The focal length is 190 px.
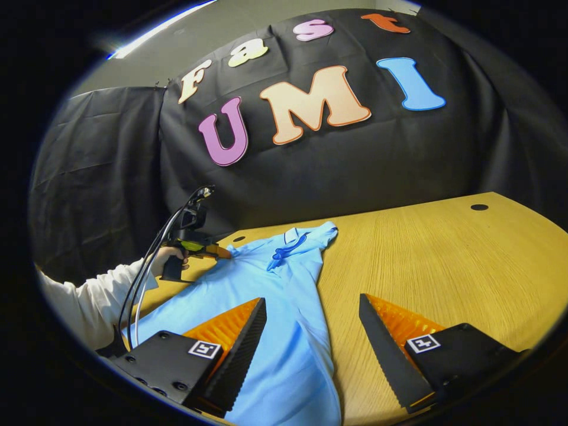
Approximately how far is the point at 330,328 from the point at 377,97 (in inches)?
27.85

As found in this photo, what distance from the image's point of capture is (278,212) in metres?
0.770

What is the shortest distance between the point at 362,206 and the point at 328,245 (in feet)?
0.857

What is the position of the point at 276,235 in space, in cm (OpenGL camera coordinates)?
(-2.8, -8.9, -65.0)

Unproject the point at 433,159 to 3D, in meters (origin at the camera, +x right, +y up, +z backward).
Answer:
(0.470, 0.204, -0.442)

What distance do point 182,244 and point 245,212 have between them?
44.9 centimetres

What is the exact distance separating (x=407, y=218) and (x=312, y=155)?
0.389 metres

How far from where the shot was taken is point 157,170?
911 millimetres

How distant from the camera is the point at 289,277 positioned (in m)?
0.332

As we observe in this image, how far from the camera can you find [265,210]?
0.788 metres

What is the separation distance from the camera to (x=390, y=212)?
532 millimetres

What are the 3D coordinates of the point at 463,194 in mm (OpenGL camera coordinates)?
(604, 78, -424)

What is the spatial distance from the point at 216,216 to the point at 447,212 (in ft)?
3.084

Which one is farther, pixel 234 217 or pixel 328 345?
pixel 234 217

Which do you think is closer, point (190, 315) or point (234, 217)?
point (190, 315)

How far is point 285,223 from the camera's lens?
781 millimetres

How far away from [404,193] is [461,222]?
10.00 inches

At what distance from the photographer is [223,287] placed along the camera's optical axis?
1.245 ft

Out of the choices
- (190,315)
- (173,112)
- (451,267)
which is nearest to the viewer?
(451,267)

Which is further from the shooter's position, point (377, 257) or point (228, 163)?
point (228, 163)

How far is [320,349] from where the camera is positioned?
0.154 m

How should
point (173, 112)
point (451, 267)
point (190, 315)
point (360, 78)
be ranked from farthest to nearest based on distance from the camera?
point (173, 112)
point (360, 78)
point (190, 315)
point (451, 267)

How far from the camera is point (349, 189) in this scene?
613 mm
